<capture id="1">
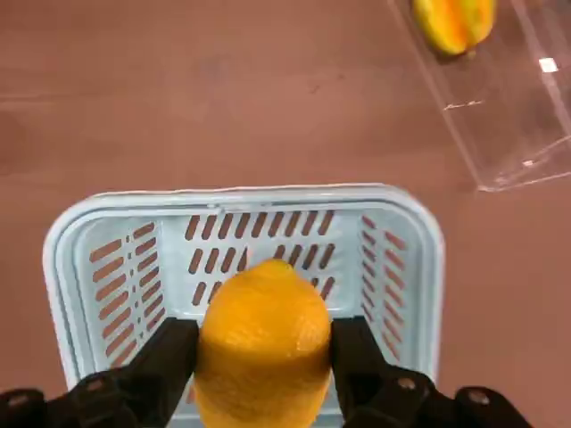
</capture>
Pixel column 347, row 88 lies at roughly 41.8 centimetres from the camera.
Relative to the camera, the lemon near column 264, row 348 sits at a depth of 12.0 centimetres.
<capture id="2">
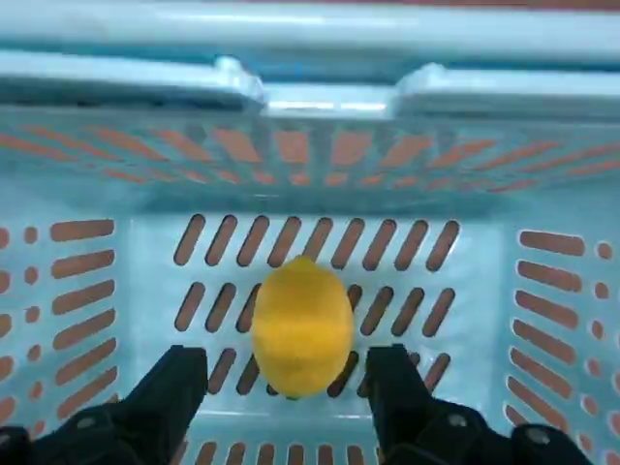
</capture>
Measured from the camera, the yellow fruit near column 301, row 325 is 20.7 centimetres away.
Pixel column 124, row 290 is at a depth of 24.9 centimetres.
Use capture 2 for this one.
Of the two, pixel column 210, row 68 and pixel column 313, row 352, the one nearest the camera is pixel column 210, row 68.
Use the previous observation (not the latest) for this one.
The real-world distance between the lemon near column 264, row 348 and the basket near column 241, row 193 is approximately 16.2 centimetres.
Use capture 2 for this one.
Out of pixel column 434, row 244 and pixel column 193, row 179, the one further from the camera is pixel column 434, row 244.
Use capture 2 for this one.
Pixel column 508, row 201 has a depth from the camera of 24.2 centimetres.
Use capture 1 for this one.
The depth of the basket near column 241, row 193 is 26.6 centimetres.
